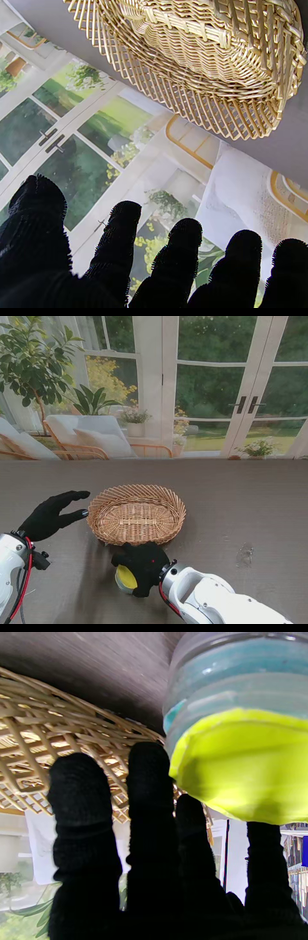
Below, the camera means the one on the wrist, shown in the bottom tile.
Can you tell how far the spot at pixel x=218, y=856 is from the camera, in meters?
1.395 meters.
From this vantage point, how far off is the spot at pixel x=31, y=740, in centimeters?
13.5 centimeters.
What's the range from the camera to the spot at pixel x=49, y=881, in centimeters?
54.6 centimeters.
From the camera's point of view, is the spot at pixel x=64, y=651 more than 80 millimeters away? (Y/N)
Y.
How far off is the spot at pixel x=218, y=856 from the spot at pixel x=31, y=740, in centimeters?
141.9 centimeters.
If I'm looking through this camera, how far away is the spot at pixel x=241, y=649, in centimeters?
8.2 centimeters.
